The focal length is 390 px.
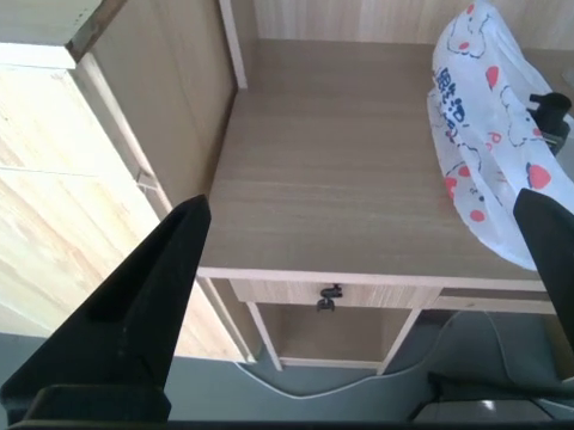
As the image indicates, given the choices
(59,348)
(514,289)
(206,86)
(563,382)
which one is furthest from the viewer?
(563,382)

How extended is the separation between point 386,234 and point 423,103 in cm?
26.0

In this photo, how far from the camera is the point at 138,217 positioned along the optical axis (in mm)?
474

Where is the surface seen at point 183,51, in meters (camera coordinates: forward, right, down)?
(0.468, -0.118, -0.186)

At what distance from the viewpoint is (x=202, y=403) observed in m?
1.04

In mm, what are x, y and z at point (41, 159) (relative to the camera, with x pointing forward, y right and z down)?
(407, -238, -54)

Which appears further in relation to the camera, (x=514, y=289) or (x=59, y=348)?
(x=514, y=289)

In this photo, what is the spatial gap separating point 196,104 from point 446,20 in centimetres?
45.1

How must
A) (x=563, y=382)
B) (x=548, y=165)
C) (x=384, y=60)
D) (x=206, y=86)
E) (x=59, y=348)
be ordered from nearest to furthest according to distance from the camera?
(x=59, y=348), (x=548, y=165), (x=206, y=86), (x=384, y=60), (x=563, y=382)

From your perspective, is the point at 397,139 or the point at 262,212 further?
the point at 397,139

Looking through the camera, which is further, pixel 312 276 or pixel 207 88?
pixel 207 88

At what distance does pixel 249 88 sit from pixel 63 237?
343mm

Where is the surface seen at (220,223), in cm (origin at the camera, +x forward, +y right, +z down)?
(50.8, -8.4, 1.2)

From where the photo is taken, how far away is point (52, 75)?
1.021 feet

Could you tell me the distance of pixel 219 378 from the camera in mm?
1065

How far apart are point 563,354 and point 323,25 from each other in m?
1.01

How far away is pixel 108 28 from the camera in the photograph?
1.086 feet

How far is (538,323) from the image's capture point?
108.9cm

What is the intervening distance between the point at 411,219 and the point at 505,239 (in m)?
0.11

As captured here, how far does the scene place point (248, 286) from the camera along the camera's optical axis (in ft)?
1.78

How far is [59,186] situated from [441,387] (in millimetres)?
981

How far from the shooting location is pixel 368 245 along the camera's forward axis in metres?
0.48

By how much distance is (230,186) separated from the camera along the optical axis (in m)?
0.54
